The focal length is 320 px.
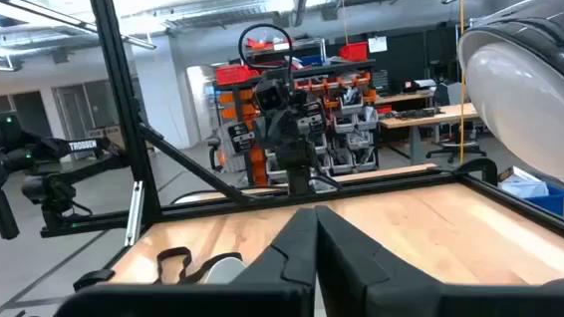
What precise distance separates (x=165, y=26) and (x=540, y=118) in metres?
5.333

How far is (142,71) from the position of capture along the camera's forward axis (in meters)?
4.939

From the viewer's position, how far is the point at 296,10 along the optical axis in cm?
460.1

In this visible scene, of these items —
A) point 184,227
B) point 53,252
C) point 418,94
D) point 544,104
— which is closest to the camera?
point 544,104

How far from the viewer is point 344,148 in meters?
2.324

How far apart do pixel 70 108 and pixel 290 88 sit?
17.855ft

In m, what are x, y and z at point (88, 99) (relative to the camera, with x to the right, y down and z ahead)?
(-2.977, -0.910, 4.945)

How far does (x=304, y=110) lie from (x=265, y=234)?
0.797ft

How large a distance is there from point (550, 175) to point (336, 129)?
2005 millimetres

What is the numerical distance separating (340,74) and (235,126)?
172.8cm

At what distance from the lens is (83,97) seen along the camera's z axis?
494.1 cm

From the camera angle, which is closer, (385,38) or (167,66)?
(385,38)

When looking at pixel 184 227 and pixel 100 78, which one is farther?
pixel 100 78

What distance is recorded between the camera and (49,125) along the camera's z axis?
4921 mm

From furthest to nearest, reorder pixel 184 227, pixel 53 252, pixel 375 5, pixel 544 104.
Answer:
pixel 375 5 > pixel 53 252 > pixel 184 227 > pixel 544 104

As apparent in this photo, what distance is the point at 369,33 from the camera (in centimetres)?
432.3

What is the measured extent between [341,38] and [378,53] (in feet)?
2.197

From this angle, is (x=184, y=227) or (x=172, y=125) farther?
(x=172, y=125)

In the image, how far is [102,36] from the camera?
2.213 feet

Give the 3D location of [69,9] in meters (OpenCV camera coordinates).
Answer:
(-2.783, -1.949, 4.217)

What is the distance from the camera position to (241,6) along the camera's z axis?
4.643m

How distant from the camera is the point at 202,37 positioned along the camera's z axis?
16.263 feet

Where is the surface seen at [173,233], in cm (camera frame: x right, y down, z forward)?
(-22.6, 15.8, 67.4)
